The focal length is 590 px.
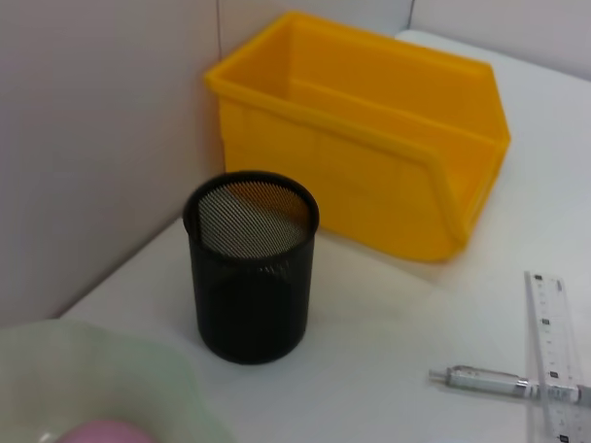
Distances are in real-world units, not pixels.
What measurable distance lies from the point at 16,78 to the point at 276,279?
18.3 centimetres

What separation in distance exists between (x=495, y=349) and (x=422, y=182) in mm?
131

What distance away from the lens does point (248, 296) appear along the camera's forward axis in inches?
14.18

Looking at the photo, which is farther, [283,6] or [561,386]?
[283,6]

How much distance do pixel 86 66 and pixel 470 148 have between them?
1.053 feet

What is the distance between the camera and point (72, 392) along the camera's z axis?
355 mm

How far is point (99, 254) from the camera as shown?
0.45 m

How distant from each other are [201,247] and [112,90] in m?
0.13

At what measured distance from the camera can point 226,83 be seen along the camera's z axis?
0.44 m

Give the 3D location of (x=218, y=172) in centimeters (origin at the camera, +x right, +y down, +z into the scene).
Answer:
(-7.1, -4.5, 54.6)

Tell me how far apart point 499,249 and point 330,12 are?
0.30 meters

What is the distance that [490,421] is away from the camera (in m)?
0.39

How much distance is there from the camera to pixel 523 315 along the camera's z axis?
17.78 inches

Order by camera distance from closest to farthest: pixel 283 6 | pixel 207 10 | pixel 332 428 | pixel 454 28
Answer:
pixel 332 428, pixel 207 10, pixel 283 6, pixel 454 28

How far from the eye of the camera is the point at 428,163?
0.40 meters

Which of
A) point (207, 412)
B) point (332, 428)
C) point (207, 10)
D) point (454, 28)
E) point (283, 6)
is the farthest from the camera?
point (454, 28)

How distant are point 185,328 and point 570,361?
0.888 ft

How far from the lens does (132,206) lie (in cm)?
45.7

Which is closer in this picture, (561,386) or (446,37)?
(561,386)

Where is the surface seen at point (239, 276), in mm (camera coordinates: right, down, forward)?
(-33, 32, 347)

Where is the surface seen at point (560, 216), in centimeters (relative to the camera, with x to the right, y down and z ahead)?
(23.9, -0.5, 53.9)

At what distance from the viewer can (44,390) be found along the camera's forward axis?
0.35 m

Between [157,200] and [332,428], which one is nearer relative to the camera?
[332,428]
